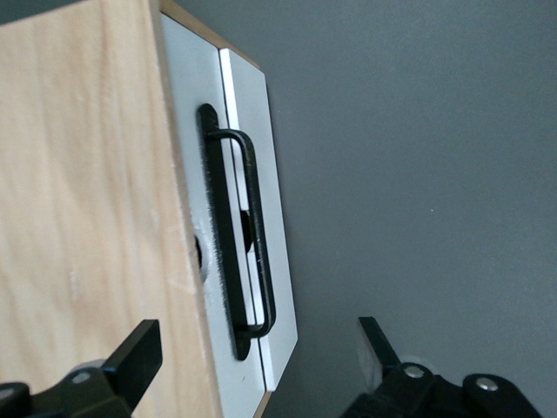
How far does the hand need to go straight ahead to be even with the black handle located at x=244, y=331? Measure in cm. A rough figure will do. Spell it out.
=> Eleven centimetres.
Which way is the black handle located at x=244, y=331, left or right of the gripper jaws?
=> Left.
